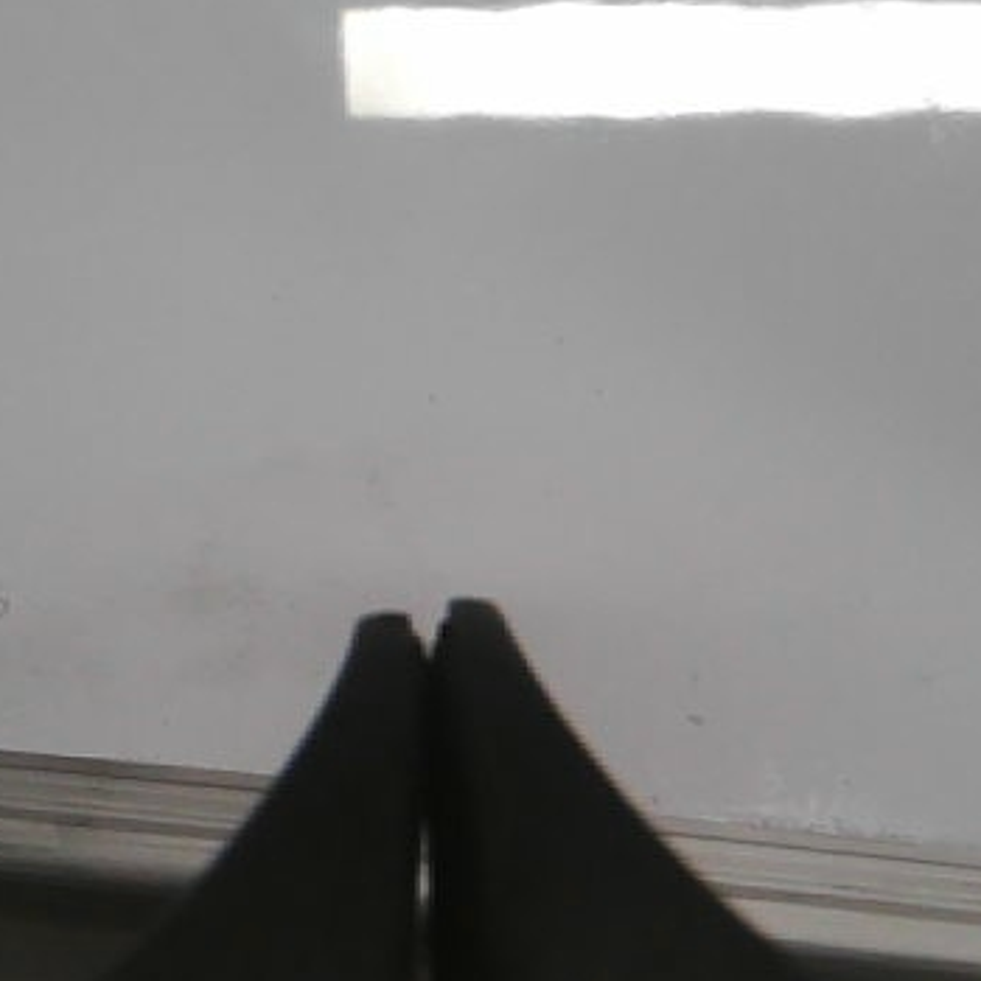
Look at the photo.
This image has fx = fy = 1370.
Question: How far should you strafe to line up with the board at [93, 309]?
A) 6.7 centimetres to the left
B) 6.7 centimetres to the right
Answer: A) 6.7 centimetres to the left

Question: What's the depth of the board at [93, 309] in this frame?
A) 27.1 centimetres
B) 8.2 centimetres
C) 4.6 centimetres
D) 14.9 centimetres
Answer: A) 27.1 centimetres

